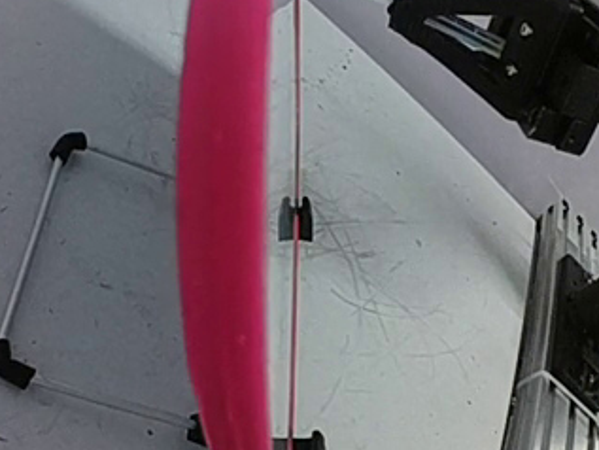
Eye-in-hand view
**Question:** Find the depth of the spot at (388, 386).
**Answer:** 409 mm

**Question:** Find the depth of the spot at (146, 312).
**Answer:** 329 mm

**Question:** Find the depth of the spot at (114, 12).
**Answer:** 467 mm

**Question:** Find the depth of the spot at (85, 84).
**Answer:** 399 mm

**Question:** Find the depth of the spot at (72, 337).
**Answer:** 294 mm

